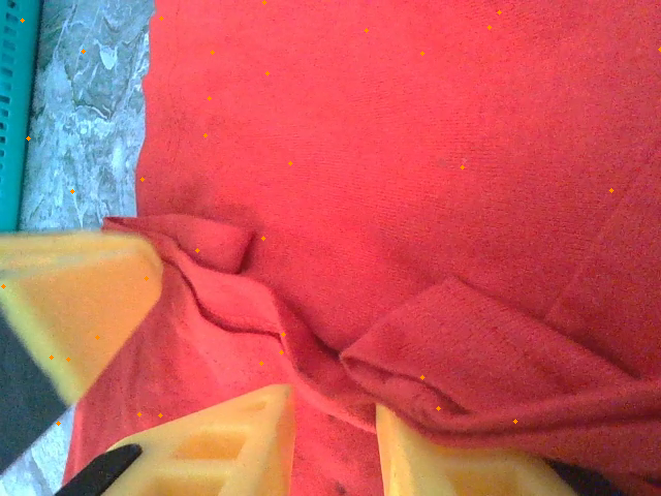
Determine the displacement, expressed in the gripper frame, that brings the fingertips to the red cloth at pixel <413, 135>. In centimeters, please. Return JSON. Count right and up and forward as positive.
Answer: {"right_cm": 2.0, "up_cm": 5.4, "forward_cm": 3.4}
